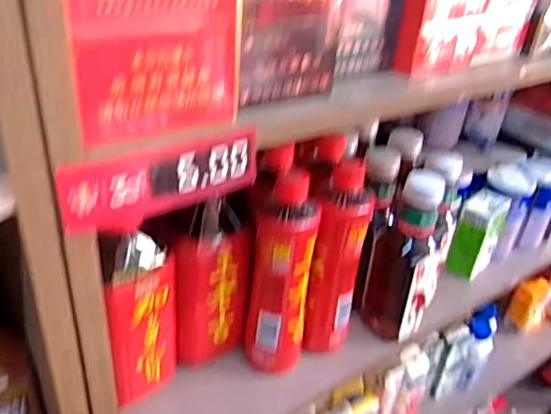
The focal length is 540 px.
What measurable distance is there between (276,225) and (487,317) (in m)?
0.63

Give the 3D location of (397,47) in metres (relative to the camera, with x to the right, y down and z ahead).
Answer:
(0.105, -0.138, 0.469)

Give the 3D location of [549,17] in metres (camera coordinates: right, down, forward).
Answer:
(0.281, -0.194, 0.558)

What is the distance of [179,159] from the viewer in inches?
12.82

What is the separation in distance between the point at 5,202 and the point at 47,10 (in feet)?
0.32

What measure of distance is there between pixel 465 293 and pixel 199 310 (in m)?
0.41

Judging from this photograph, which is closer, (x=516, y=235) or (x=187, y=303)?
(x=187, y=303)

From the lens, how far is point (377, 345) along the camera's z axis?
0.64 meters

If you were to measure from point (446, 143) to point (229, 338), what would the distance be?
0.48 meters

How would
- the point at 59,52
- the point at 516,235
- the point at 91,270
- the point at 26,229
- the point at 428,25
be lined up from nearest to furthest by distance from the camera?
the point at 59,52, the point at 26,229, the point at 91,270, the point at 428,25, the point at 516,235

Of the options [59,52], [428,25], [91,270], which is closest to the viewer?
[59,52]

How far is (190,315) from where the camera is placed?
538 mm

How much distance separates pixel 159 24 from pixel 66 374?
0.23 metres

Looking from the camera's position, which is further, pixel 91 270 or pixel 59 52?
pixel 91 270

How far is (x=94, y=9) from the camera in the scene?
0.27 meters

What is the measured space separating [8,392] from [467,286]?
592 millimetres

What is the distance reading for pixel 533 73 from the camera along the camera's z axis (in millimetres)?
581

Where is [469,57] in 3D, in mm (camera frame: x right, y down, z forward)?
(185, -142, 518)

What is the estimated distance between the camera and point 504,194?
769 millimetres

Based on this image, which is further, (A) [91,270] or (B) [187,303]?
(B) [187,303]

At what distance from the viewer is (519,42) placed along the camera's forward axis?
56.9cm

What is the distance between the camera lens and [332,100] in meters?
0.41

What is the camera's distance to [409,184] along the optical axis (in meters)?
0.57
